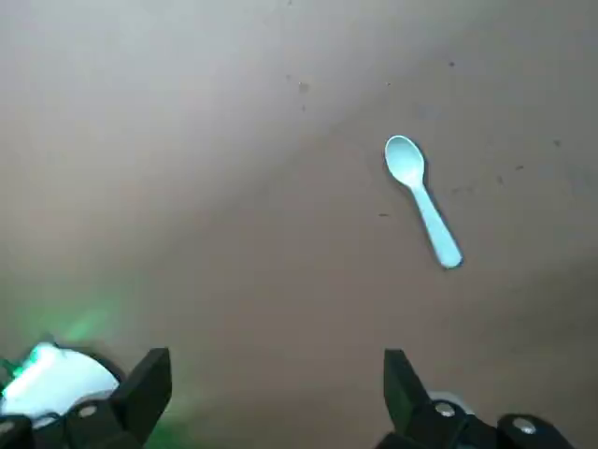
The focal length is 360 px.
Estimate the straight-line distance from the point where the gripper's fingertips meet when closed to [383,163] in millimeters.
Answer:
259

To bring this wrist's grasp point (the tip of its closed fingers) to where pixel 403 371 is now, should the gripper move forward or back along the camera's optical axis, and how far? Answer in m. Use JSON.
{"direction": "back", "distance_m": 0.038}

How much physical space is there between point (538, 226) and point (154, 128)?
0.42 meters

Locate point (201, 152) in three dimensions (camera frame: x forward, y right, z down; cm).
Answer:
(40.2, -11.0, -8.2)

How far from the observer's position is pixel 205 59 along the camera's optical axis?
36.1 centimetres

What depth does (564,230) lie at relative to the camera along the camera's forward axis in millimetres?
356

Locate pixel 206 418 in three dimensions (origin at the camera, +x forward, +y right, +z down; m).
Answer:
(0.582, -0.151, 0.312)

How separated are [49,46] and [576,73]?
0.52 meters

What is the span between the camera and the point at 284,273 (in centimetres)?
44.2

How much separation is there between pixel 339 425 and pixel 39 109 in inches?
22.49

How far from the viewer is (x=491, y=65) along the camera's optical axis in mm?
314

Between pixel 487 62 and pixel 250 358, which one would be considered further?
pixel 250 358

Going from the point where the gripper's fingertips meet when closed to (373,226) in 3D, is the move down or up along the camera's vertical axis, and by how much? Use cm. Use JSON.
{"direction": "up", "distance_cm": 5.4}

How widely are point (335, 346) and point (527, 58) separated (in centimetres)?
37.2

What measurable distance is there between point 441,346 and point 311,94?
0.33 metres

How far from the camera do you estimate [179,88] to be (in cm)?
37.8

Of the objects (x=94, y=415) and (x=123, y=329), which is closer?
(x=94, y=415)

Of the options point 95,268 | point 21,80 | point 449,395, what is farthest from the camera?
point 95,268

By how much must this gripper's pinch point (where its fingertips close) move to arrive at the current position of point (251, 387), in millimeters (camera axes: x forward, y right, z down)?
(377, -63, 184)

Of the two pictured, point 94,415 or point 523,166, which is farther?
point 523,166

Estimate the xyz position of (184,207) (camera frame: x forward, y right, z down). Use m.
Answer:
(0.434, -0.139, -0.023)

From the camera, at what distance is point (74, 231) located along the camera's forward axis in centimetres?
48.4

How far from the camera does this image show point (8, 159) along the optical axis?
458mm

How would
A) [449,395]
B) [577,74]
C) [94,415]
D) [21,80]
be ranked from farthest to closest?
1. [449,395]
2. [21,80]
3. [577,74]
4. [94,415]

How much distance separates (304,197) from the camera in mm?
398

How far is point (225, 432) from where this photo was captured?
1.924ft

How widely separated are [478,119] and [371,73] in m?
0.11
